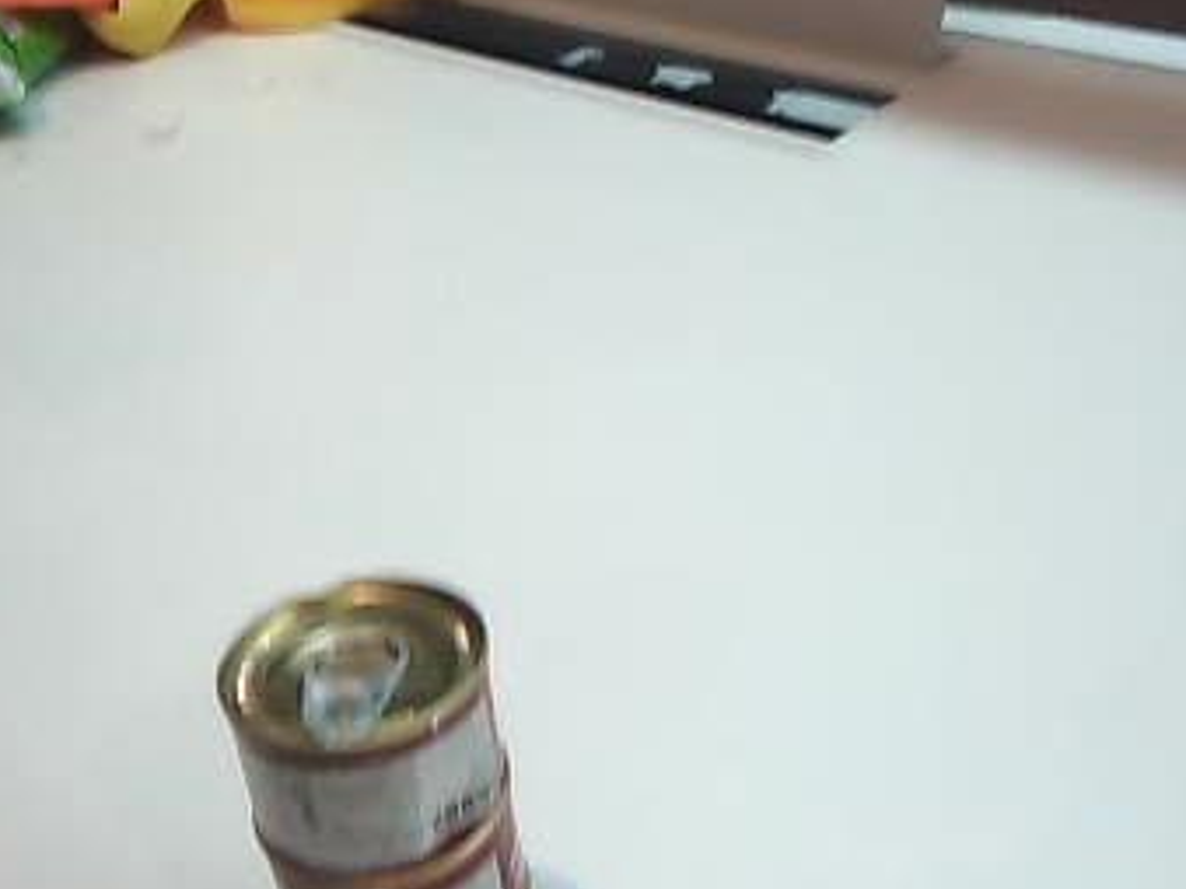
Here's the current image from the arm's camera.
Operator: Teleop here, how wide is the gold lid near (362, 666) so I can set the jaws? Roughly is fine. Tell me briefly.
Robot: Just about 53 mm.
